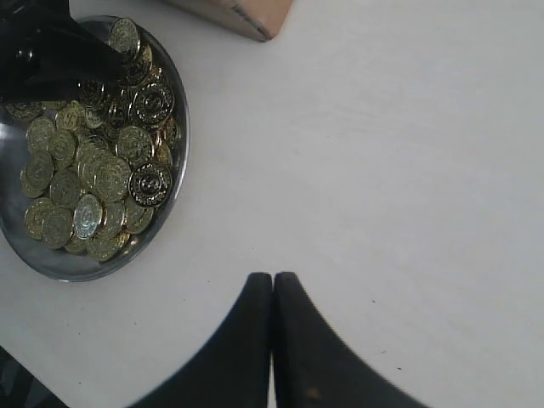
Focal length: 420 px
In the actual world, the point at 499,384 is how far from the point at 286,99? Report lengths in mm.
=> 200 millimetres
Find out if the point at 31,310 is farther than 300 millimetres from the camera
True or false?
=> true
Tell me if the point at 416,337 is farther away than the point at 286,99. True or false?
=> false
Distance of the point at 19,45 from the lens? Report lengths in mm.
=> 220 millimetres
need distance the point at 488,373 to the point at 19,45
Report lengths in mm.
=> 295 millimetres
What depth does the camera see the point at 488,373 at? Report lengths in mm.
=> 216 millimetres
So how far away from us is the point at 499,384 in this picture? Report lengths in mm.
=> 214 millimetres
